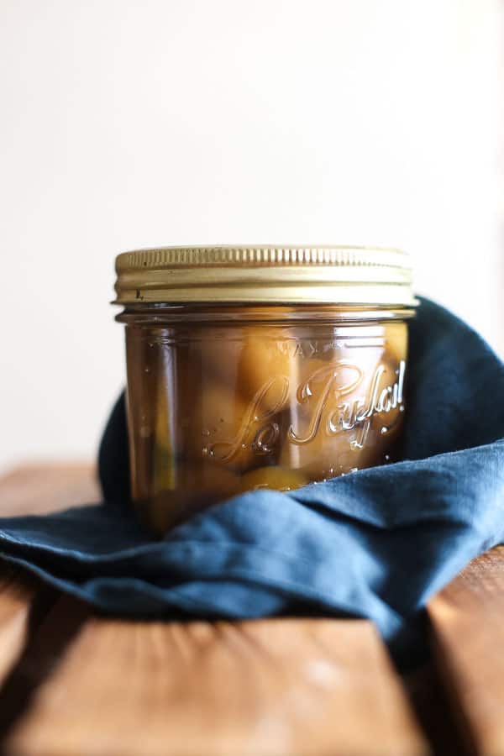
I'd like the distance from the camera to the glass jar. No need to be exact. The range from the camera to the glass jar is 44 cm.
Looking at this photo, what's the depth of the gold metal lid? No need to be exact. The gold metal lid is at a depth of 44 cm.
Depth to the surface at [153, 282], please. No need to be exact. The surface at [153, 282] lies at roughly 46 cm from the camera.
